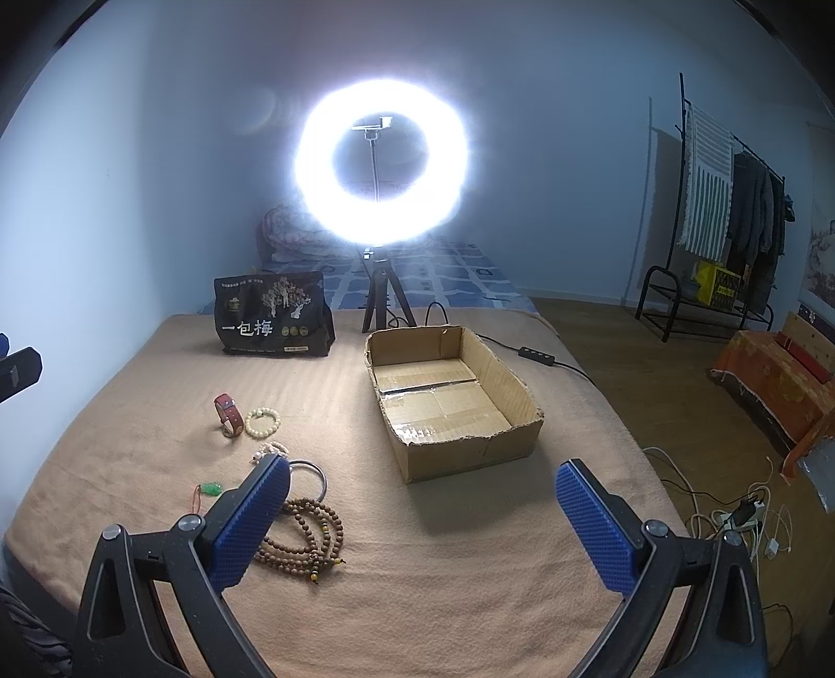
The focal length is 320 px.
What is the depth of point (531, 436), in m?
0.343
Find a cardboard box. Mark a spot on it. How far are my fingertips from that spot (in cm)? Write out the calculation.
Where the fingertips would meet: at (422, 451), depth ≈ 12.9 cm
Cardboard box: at (515, 386), depth ≈ 40.8 cm
Forward = object depth − fingertip depth = 40.8 − 12.9 = 27.9 cm
Right of the fingertips ≈ 12.3 cm
Down from the fingertips ≈ -0.6 cm
Straight-line distance = √(forward² + right² + down²) = √(27.9² + 12.3² + (-0.6)²) = 30.5 cm
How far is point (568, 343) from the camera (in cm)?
141.9
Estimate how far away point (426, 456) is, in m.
0.309
